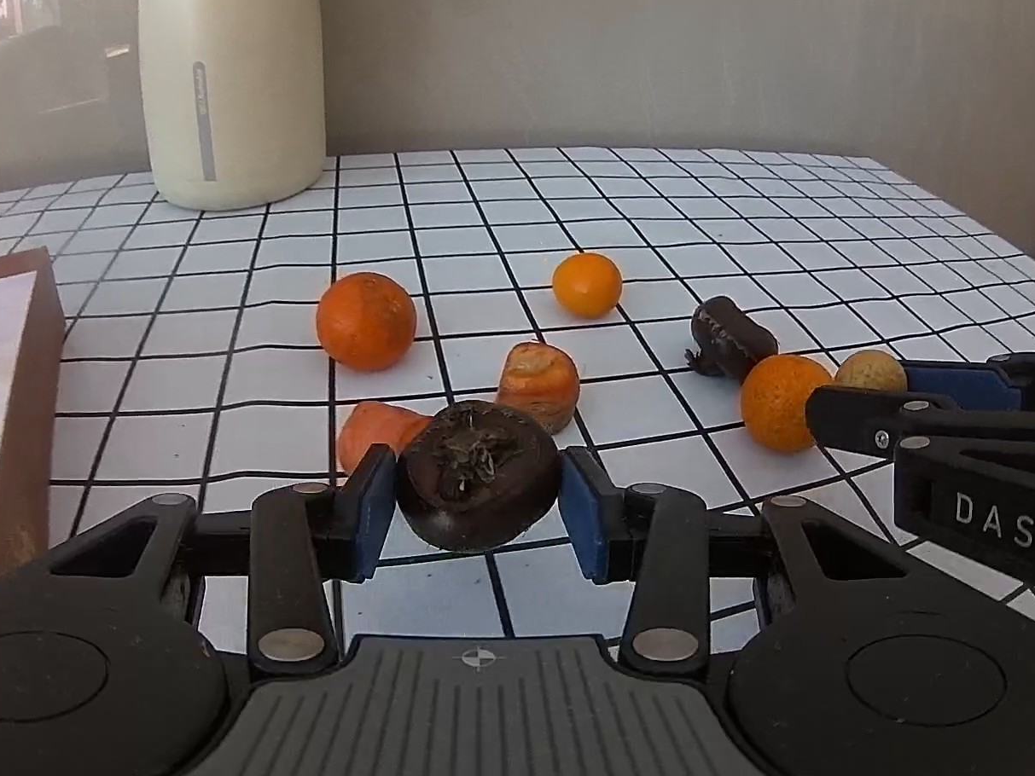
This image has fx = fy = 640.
**Question:** If someone blew on the cream thermos jug from the side facing the middle of the photo, which way would it drift in the image, left or right?
**Answer:** left

**Question:** Would the orange fruit at (368, 316) have a bigger row number than the cream thermos jug in an image array where row 0 is the top?
**Answer:** yes

**Question:** Suppose a robot must pull the cream thermos jug, not push it, so it lines up with the image centre. Which side of the cream thermos jug should the gripper hold, left or right?
**Answer:** right

